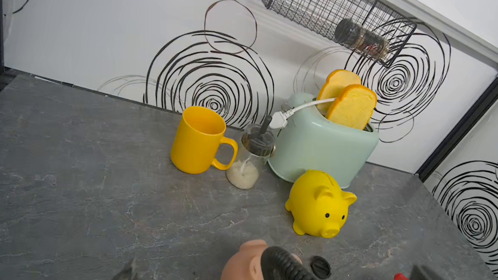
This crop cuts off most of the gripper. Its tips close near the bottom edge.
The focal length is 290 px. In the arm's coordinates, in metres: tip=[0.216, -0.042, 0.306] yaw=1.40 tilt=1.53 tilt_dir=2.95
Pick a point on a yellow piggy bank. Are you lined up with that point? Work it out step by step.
Yellow piggy bank: at (317, 203)
Spot straight below the gripper: below the picture
Error right in the picture ~ 0.187 m
Error up in the picture ~ 0.306 m
Picture right, in the arm's axes = (cos(yaw), sin(yaw)) = (cos(1.40), sin(1.40)) = (0.170, 0.985)
Picture up, in the arm's axes = (-sin(yaw), cos(yaw)) = (-0.985, 0.170)
Move = error right * picture right + error up * picture up = 0.187 * (0.170, 0.985) + 0.306 * (-0.985, 0.170) = (-0.270, 0.236) m
Goal = tip + move = (0.216, -0.042) + (-0.270, 0.236) = (-0.054, 0.194) m
Length of the move = sqrt((-0.270)**2 + 0.236**2) = 0.359 m
Lined up (within 0.02 m)? 0.359 >= 0.02, so no
